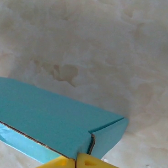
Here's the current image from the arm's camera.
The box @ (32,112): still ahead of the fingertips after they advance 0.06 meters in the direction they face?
No
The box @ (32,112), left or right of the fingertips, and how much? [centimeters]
Close to 3.0 centimeters left.
